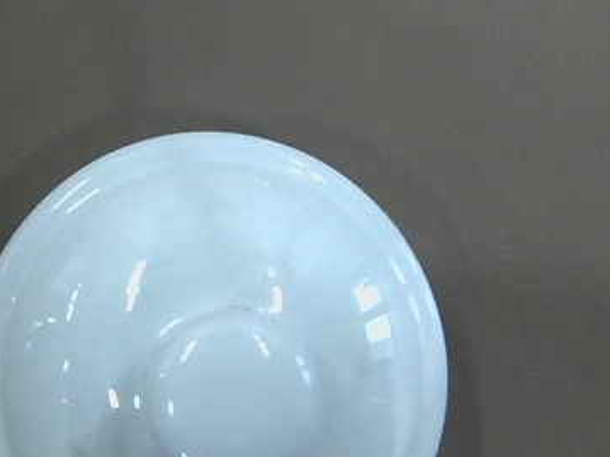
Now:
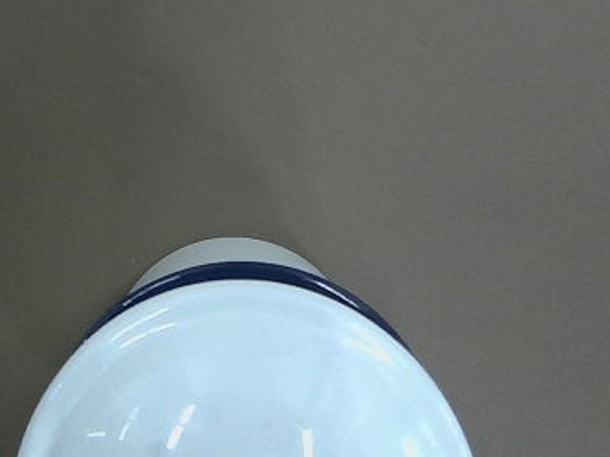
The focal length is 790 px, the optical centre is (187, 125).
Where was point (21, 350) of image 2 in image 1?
out of view
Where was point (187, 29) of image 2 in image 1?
[562, 160]
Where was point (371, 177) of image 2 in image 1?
out of view
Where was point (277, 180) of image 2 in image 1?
out of view
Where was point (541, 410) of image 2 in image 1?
out of view
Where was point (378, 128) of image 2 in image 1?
out of view
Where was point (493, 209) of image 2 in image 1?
out of view
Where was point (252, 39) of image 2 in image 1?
out of view
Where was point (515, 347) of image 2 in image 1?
out of view
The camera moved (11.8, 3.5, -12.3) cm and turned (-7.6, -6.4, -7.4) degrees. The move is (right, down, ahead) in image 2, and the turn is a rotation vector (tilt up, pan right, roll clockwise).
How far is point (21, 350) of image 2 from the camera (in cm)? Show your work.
In image 1: out of view, so can't triangulate
Depth ≈ 31.5 cm
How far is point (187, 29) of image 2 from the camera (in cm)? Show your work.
In image 1: (562, 160)
Lens distortion: small
With the camera's turn undone = (562, 160) rotated by (7.6, 6.4, 7.4) degrees = (675, 111)
Parallax in x = 675 − 187 = 488 px
Pixels from centre = 675 − 187 = 488 px
Depth = (focal length × move right − pixels from centre × move ahead) ÷ parallax = (790 × 11.8 − 488 × (-12.3)) ÷ 488 = (9322 − (-6002.4)) ÷ 488 = 15324.4 ÷ 488 = 31.4 cm
